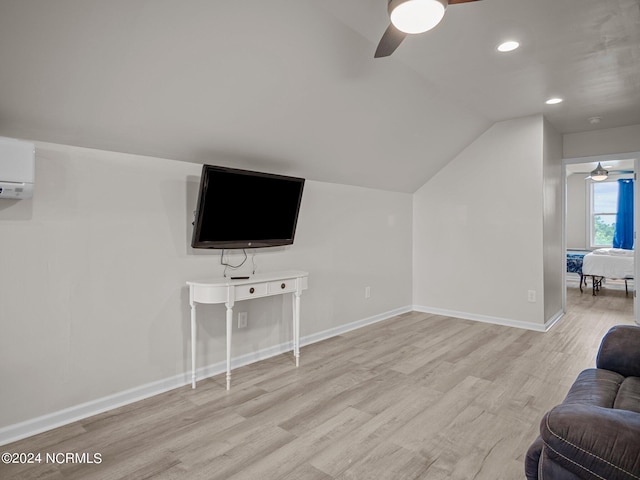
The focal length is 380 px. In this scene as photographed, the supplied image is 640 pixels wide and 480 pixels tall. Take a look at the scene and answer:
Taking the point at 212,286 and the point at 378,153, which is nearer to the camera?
the point at 212,286

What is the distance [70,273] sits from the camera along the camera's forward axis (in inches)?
90.6

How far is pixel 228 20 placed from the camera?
2049mm

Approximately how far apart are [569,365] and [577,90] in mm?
2516

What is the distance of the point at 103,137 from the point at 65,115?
251 millimetres

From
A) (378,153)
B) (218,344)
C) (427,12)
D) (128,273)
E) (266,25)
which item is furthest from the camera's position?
(378,153)

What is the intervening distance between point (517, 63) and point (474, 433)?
108 inches

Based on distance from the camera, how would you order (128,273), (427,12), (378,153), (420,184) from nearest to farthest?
(427,12) → (128,273) → (378,153) → (420,184)

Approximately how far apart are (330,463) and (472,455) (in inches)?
29.7

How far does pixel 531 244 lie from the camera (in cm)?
438

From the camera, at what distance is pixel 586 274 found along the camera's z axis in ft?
22.5

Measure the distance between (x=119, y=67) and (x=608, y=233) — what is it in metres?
10.6

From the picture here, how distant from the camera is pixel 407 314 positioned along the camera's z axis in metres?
5.16

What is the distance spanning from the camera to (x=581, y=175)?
30.2 feet

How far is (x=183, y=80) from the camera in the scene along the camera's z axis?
225 centimetres

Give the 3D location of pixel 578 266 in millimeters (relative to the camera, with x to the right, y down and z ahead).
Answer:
(4859, 498, 7105)

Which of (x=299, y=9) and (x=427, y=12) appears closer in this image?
(x=427, y=12)

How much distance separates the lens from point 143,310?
2.63 metres

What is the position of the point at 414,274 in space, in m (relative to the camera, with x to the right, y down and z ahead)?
(1.35, 0.49, 5.40)

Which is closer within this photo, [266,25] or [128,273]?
[266,25]

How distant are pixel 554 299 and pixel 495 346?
157 cm

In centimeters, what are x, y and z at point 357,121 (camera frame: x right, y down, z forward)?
(33, -105, 337)

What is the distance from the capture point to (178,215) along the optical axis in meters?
2.80
